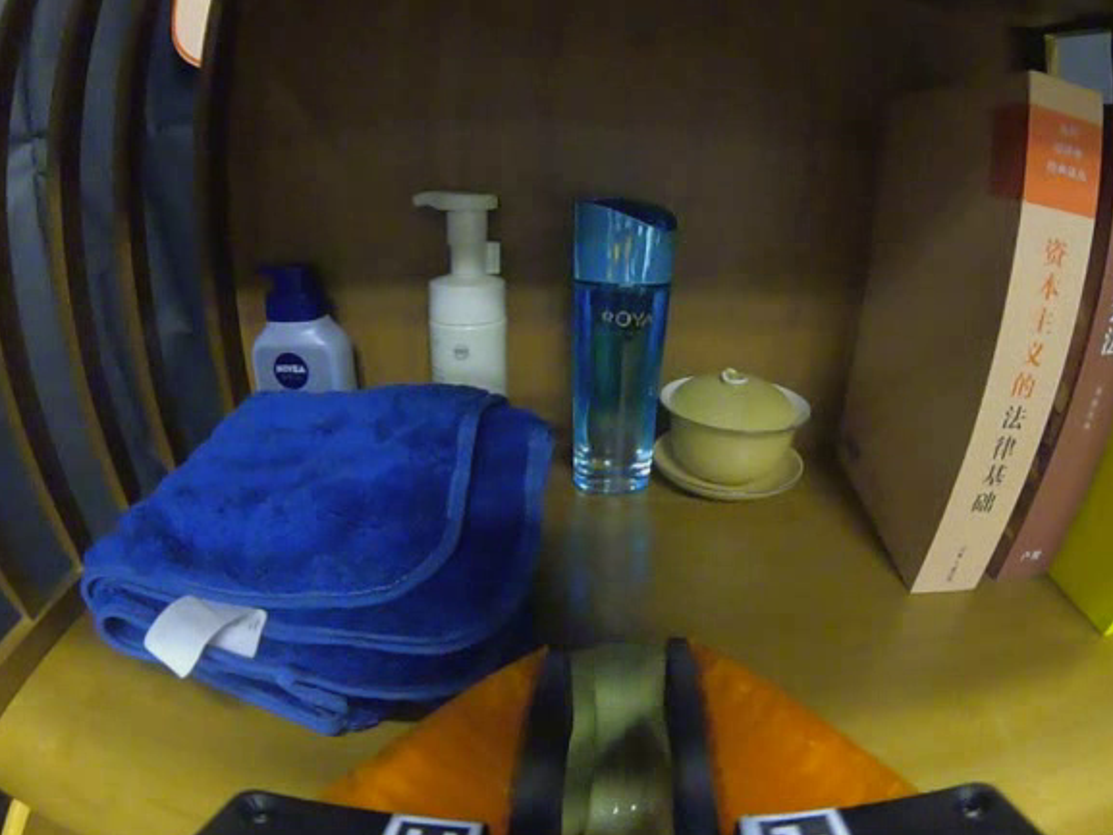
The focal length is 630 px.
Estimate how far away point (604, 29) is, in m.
0.314
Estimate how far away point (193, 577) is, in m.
0.187
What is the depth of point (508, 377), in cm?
40.5
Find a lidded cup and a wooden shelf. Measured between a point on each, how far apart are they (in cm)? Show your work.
Lidded cup: pixel (733, 430), depth: about 32.9 cm
Wooden shelf: pixel (905, 652), depth: about 23.9 cm
Gap in the image plane: about 12.9 cm
Depth gap = 32.9 - 23.9 = 9.0 cm
Distance = sqrt(gap in the image plane^2 + depth gap^2) = sqrt(12.9^2 + 9.0^2) = 15.7 cm
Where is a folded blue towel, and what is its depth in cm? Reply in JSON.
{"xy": [334, 546], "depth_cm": 20.2}
